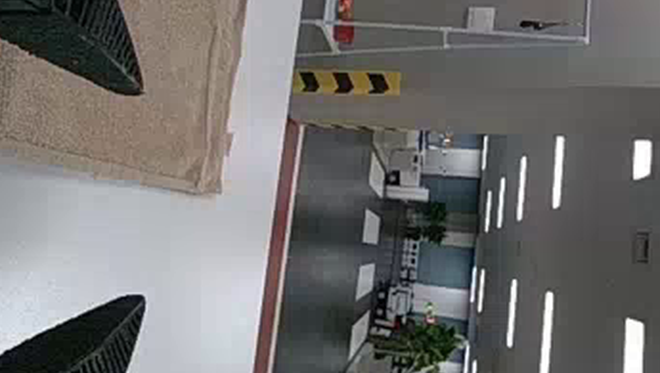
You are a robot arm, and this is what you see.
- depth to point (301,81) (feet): 7.6
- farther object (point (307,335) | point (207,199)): point (307,335)
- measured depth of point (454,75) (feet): 7.0
